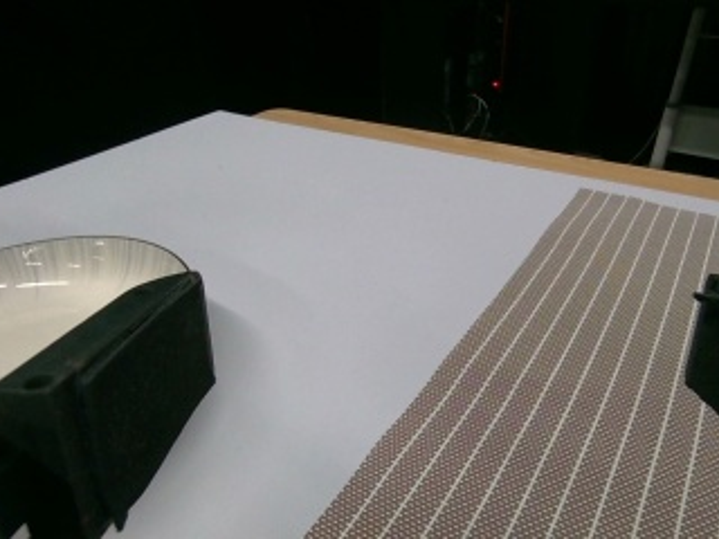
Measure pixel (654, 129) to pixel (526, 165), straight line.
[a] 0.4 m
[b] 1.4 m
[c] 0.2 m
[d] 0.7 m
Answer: [b] 1.4 m
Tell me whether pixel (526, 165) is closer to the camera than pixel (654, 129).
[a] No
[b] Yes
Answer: [b] Yes
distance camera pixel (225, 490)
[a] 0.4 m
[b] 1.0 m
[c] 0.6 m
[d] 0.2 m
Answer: [d] 0.2 m
